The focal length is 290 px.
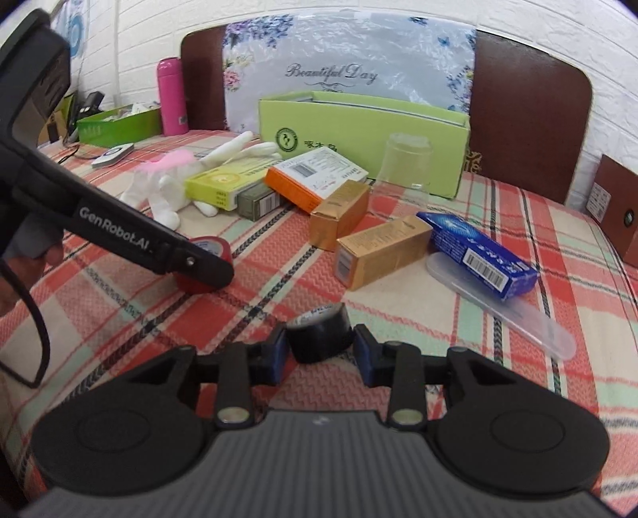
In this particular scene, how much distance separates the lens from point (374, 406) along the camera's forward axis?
5.30 inches

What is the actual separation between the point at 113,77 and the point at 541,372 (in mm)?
1251

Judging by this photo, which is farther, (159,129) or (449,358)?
(159,129)

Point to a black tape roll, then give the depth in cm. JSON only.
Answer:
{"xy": [319, 338], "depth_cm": 12.0}

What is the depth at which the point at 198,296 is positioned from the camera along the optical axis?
19.1 centimetres

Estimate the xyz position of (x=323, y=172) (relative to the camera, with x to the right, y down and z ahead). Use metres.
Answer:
(0.004, -0.089, 0.299)

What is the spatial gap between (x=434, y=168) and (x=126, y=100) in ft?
3.22

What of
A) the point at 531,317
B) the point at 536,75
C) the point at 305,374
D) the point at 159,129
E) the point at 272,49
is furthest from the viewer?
the point at 159,129

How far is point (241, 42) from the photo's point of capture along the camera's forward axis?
1.557 feet

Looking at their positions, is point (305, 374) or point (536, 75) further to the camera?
point (536, 75)

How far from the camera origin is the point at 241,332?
0.17 meters

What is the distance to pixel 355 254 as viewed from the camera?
0.19 metres

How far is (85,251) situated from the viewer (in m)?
0.23

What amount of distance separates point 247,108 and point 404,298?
0.54 m

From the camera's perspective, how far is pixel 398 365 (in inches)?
3.18

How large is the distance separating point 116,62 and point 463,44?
103.4cm

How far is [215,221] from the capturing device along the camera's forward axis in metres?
0.28

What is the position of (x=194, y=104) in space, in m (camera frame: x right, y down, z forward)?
(-0.305, -0.376, 0.611)
